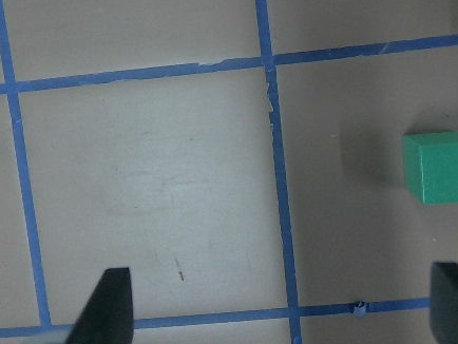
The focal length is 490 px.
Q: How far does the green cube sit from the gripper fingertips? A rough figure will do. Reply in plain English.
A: Straight-line range from the fingertips to the green cube: 280 millimetres.
